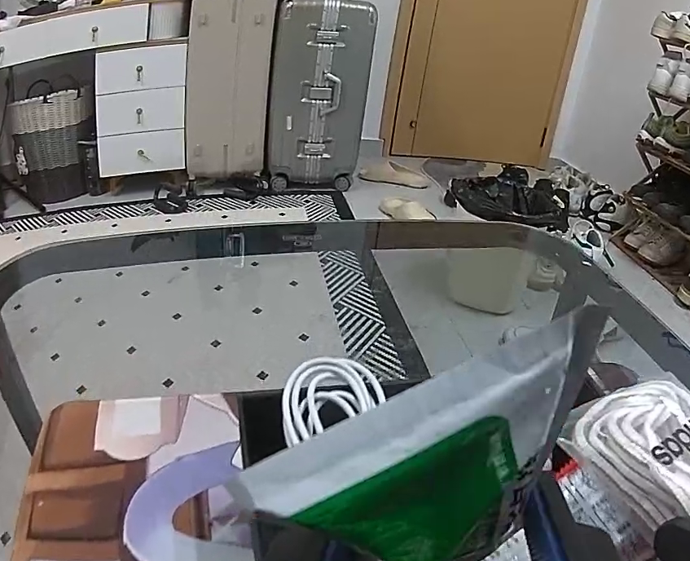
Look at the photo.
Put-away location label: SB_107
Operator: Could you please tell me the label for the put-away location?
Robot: The put-away location label is SB_107.
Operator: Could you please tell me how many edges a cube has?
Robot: A cube has twelve edges.
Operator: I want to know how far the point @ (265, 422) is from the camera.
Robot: 20.6 cm
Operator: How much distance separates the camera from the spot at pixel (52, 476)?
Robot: 24.0 cm
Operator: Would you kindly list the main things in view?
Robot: Glass table, packet, white cords, suitcases, drawers, basket, door, rug, shoes, shoe rack.
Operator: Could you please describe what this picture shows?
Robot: It shows a glass-topped table holding a green and silvery packet, coiled white cords and other items, in a room with suitcases, a wooden door and many shoes.
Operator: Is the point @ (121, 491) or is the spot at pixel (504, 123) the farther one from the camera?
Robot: the spot at pixel (504, 123)
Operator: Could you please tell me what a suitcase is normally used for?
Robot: A suitcase is normally used for carrying clothes and belongings when travelling.
